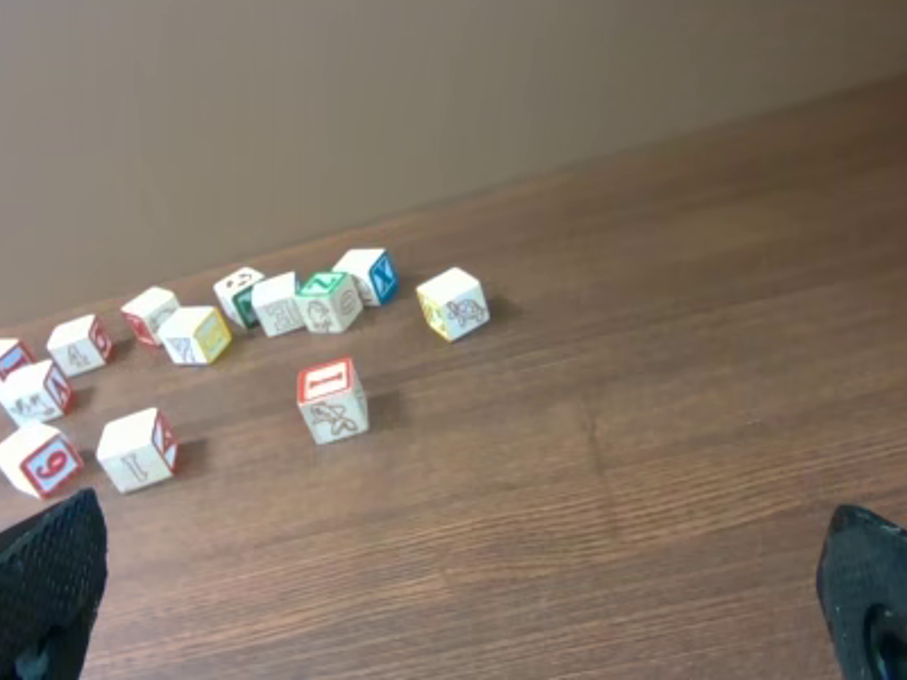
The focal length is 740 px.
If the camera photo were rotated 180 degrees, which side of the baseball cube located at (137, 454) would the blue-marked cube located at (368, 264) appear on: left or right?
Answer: Left
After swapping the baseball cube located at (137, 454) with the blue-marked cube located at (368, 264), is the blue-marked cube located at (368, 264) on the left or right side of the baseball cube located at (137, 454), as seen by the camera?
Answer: Left
